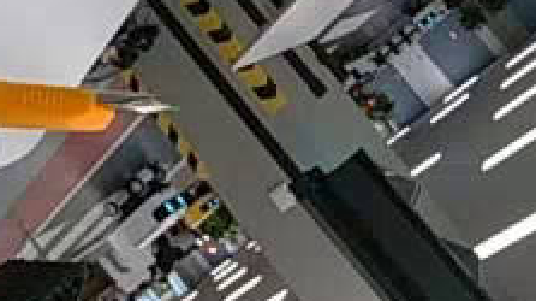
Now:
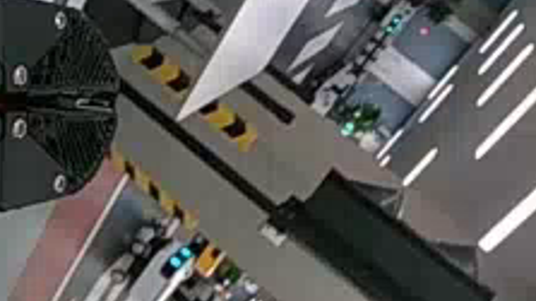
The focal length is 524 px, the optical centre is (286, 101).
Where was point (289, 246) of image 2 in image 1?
[299, 214]
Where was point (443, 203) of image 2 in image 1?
[446, 205]
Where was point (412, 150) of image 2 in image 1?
[416, 149]
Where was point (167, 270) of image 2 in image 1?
[159, 213]
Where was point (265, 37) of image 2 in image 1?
[325, 8]
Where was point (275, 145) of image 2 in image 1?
[300, 115]
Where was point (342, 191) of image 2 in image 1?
[366, 172]
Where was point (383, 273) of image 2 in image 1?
[389, 258]
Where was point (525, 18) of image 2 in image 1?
out of view
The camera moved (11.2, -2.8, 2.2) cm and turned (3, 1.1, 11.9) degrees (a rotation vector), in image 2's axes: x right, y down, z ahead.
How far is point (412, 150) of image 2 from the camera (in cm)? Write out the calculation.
Match in image 1: (416, 149)
Lens distortion: small
Corrected for the turn = (416, 149) rotated by (-3, -1.1, -11.9) degrees = (416, 149)
Disparity in x = 416 - 412 = 4 px, too small to triangulate
Depth ≈ 1082.5 cm
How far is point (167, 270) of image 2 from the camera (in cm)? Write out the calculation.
Match in image 1: (159, 213)
Lens distortion: small
Corrected for the turn = (159, 213) rotated by (-3, -1.1, -11.9) degrees = (176, 268)
Disparity in x = 176 - 167 = 9 px, too small to triangulate
Depth ≈ 655.1 cm
